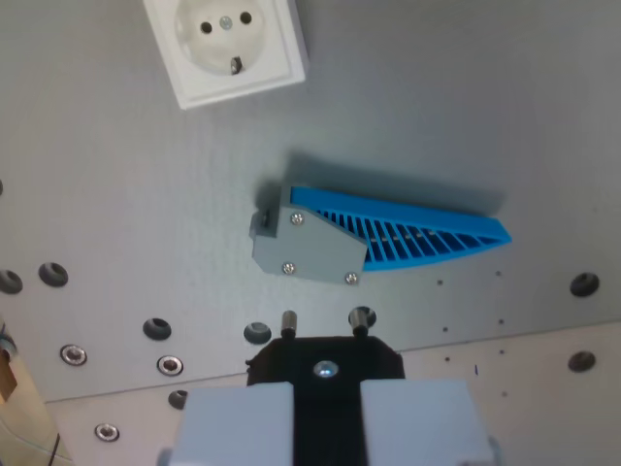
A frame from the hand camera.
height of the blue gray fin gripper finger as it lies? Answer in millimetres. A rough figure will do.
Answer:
42 mm
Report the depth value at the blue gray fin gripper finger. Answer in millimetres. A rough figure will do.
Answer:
316 mm
